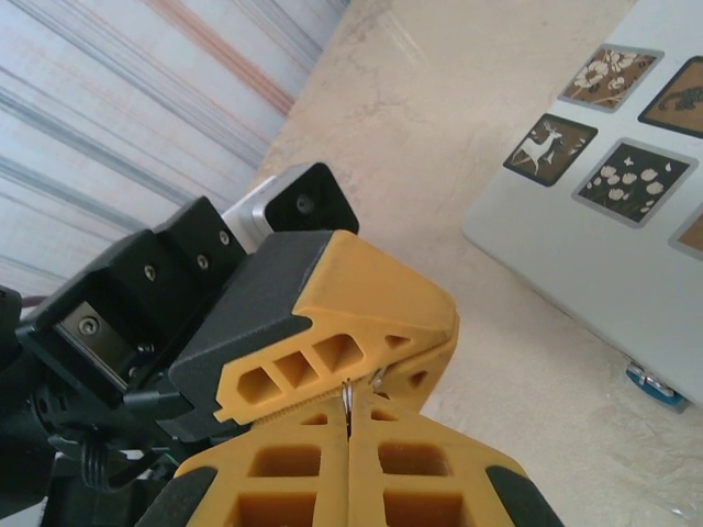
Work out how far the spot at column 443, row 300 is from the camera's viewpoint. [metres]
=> Somewhere near 0.113 metres.
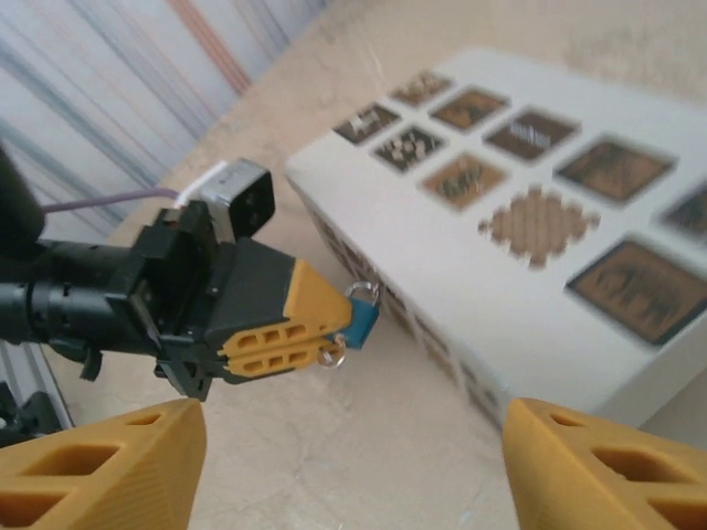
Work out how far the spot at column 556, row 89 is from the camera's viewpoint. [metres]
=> Somewhere near 0.259 metres.
